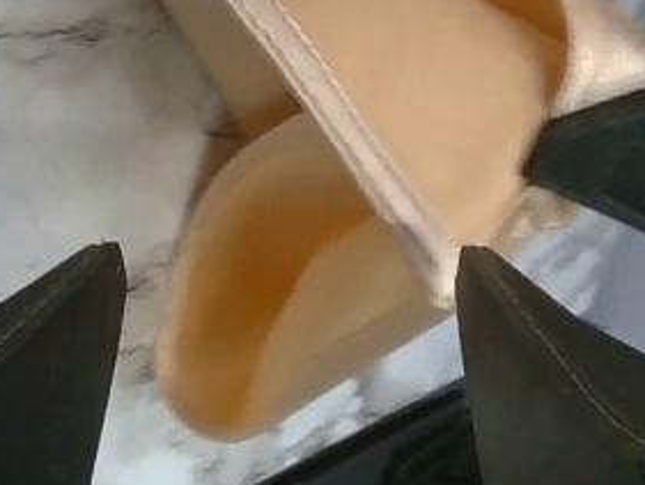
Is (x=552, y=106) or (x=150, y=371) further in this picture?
(x=150, y=371)

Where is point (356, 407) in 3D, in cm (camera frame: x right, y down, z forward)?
(1.6, 7.8, 43.6)

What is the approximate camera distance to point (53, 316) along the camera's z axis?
4.48 inches

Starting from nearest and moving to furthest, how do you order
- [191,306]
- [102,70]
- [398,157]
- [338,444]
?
1. [398,157]
2. [102,70]
3. [191,306]
4. [338,444]

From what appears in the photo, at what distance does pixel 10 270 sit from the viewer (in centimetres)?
21.7

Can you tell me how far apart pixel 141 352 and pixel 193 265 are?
0.034 m

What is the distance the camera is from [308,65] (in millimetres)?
147

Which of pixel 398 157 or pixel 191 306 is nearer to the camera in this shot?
pixel 398 157

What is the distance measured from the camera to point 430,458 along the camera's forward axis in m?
0.525

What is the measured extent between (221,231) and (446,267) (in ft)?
0.360

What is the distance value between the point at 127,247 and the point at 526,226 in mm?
117

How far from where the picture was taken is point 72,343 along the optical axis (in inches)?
4.81

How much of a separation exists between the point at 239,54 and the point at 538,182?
10.1 cm

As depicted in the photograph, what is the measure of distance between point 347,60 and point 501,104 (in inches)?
1.29

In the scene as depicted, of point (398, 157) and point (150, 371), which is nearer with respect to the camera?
point (398, 157)

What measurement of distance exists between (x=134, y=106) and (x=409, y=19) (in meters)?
0.096

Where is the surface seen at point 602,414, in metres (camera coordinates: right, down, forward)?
(0.025, 0.015, 0.081)

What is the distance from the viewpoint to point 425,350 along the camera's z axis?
1.595ft

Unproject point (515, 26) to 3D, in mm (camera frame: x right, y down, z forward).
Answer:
(37, -41, 169)

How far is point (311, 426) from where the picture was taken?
40.0 centimetres

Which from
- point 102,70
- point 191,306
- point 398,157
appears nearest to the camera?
point 398,157

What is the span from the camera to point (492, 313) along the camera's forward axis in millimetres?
121

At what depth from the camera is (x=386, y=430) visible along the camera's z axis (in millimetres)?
474
